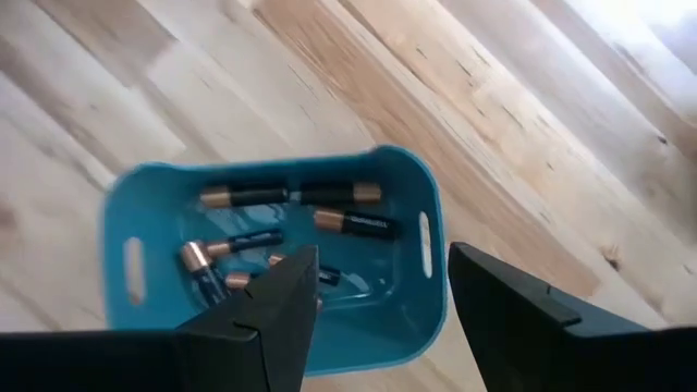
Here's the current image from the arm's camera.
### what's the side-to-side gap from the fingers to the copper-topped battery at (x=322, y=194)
Left 3.0 cm.

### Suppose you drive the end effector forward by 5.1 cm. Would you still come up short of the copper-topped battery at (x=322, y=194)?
Yes.

